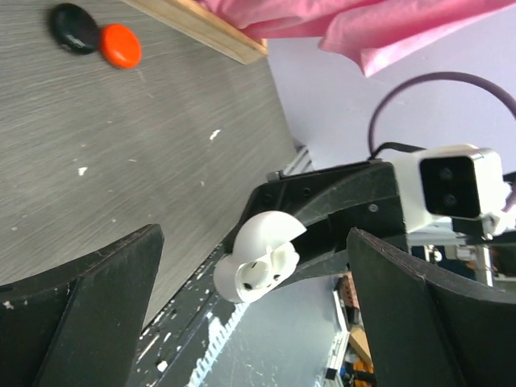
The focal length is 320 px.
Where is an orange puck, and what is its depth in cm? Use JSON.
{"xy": [121, 48], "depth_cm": 35.9}
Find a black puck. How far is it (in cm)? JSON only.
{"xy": [74, 28], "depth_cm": 31.5}
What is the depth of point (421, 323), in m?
0.081
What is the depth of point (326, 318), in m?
0.839
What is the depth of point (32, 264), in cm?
27.9
